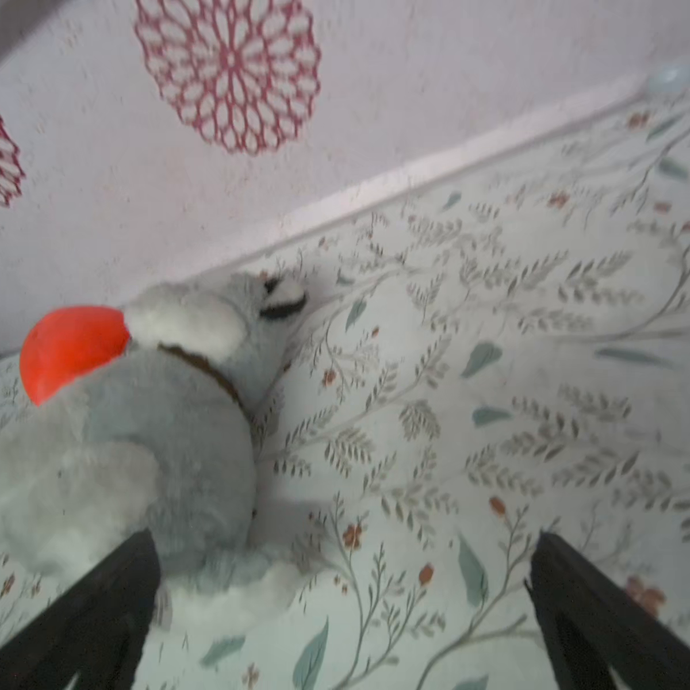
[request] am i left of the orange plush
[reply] No
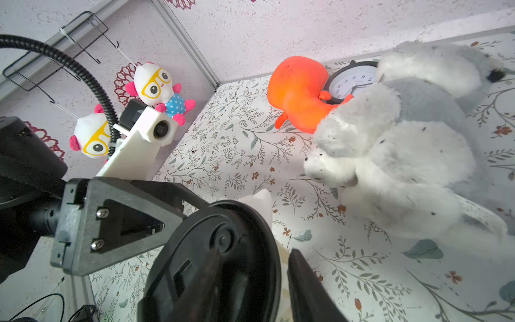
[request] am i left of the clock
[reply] Yes
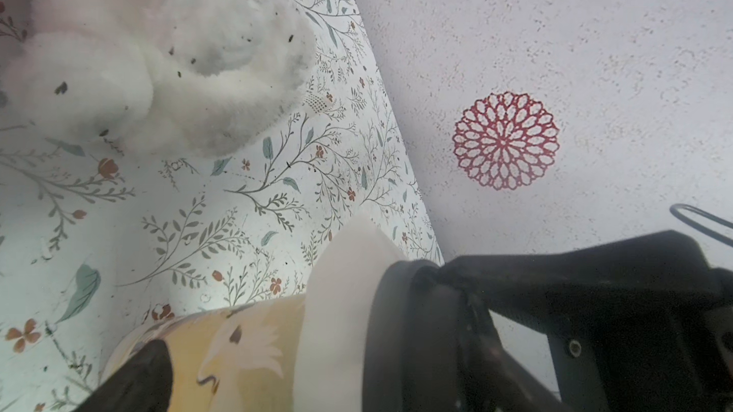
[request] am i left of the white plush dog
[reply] No
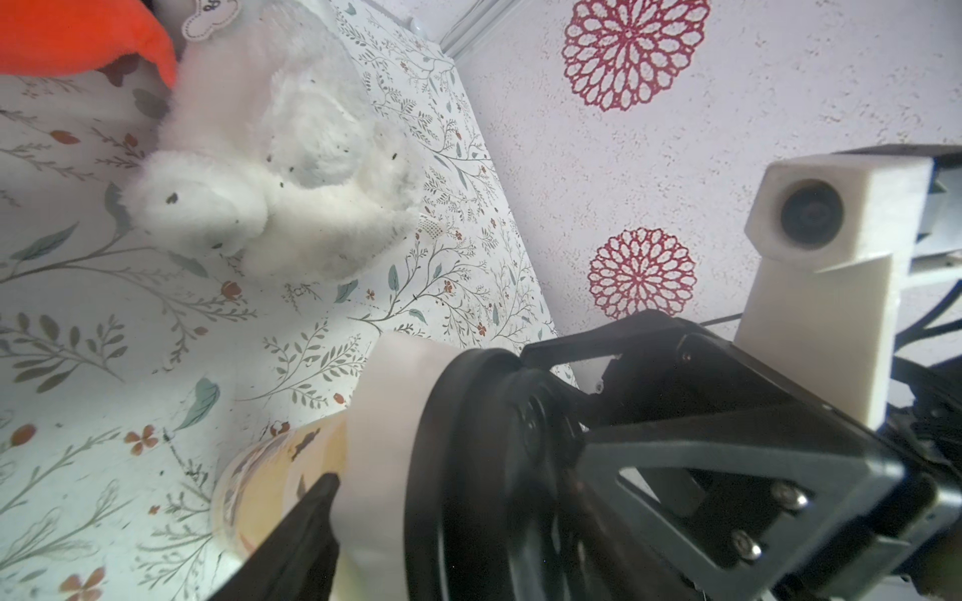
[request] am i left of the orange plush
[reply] No
